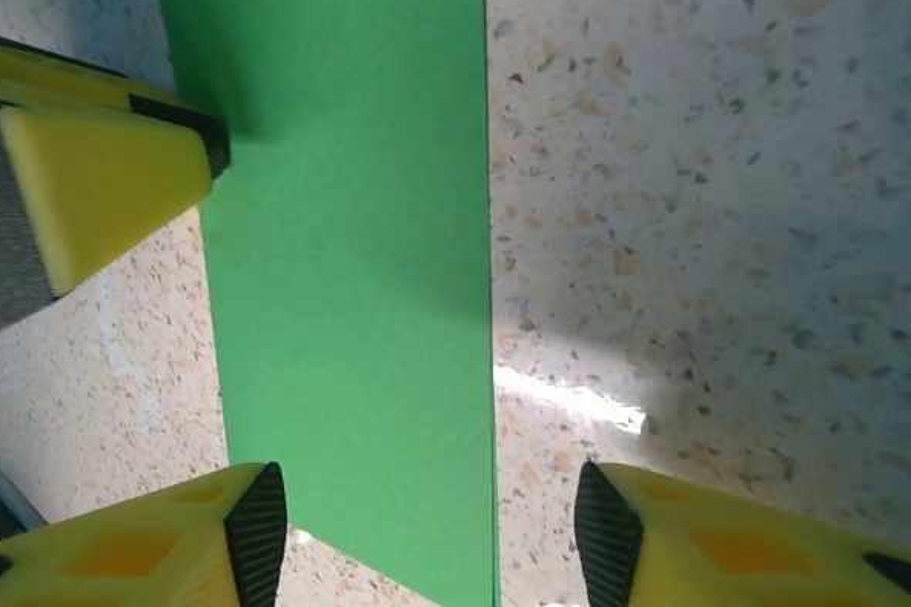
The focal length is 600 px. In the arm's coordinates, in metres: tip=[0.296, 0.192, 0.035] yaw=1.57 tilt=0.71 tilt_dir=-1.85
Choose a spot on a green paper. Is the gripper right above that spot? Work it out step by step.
Green paper: pixel (324, 13)
Where the gripper would land: (524, 419)
Gap right in the picture: about -0.047 m
Gap up in the picture: about 0.075 m
Picture right, in the arm's axes = (cos(yaw), sin(yaw)) = (cos(1.57), sin(1.57)) = (0.001, 1.000)
Picture up, in the arm's axes = (-sin(yaw), cos(yaw)) = (-1.000, 0.001)
Move = gap right * picture right + gap up * picture up = -0.047 * (0.001, 1.000) + 0.075 * (-1.000, 0.001) = (-0.075, -0.047) m
Goal = tip + move = (0.296, 0.192) + (-0.075, -0.047) = (0.221, 0.145) m
Length of the move = sqrt((-0.075)^2 + (-0.047)^2) = 0.089 m
Lined up (within 0.02 m)? 0.089 >= 0.02, so no
